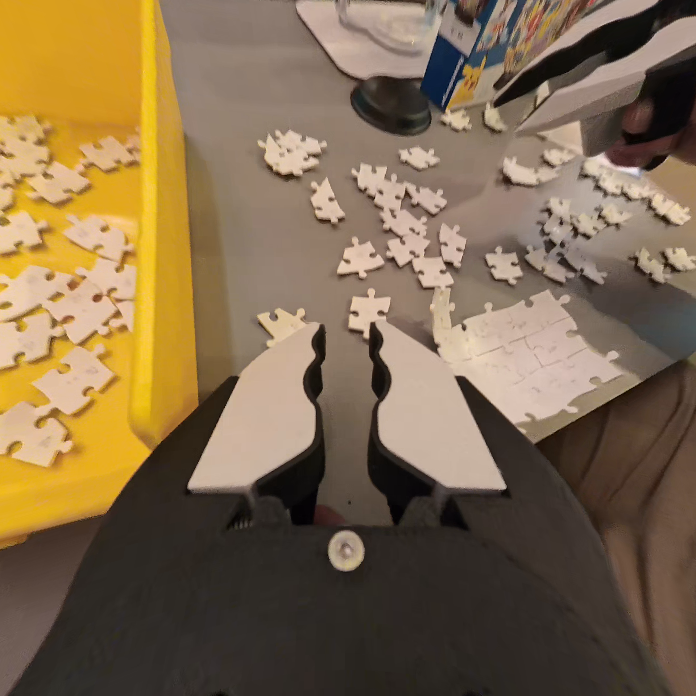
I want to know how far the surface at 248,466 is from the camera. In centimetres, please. 6.6
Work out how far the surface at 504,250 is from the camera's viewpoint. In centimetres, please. 26.4
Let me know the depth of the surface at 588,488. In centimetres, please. 26.5
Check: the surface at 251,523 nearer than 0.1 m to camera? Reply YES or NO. YES
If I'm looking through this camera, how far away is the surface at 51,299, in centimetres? 16.9
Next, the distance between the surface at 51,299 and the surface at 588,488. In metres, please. 0.430
